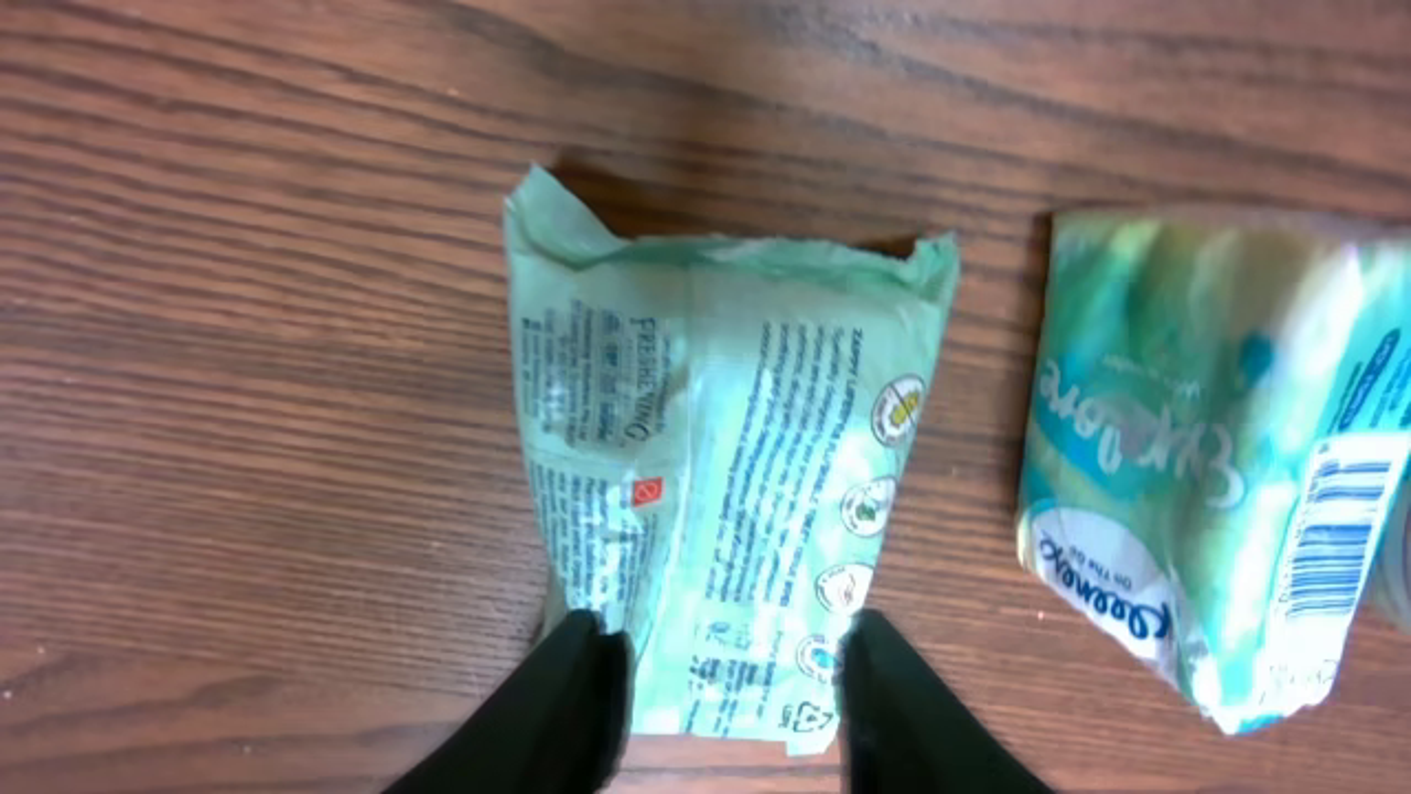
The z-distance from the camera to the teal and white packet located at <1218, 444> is 10.2 cm.
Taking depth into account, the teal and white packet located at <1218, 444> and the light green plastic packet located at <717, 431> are 7.5 cm apart.
